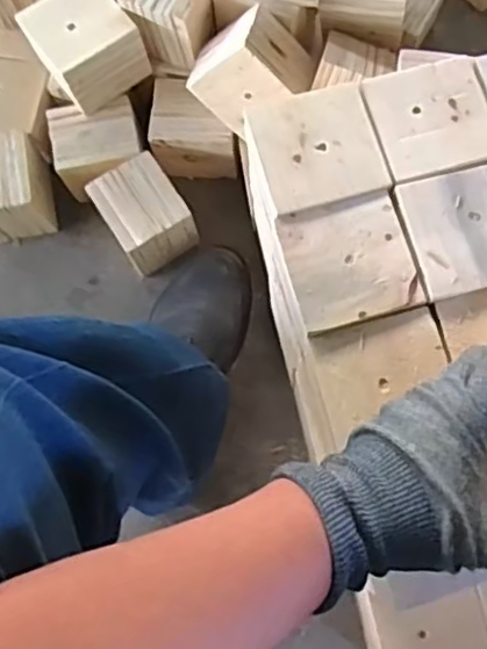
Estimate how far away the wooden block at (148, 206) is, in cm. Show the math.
Opposite edges: (118, 165), (177, 258)
Physical size: about 12.1 cm
Size in the image = sqrt((177 - 118)^2 + (258 - 165)^2) = 110 px
Focal length: about 710 px
Distance from the camera = focal length * physical size / size in the image = 710 * 12.1 / 110 = 78.1 cm
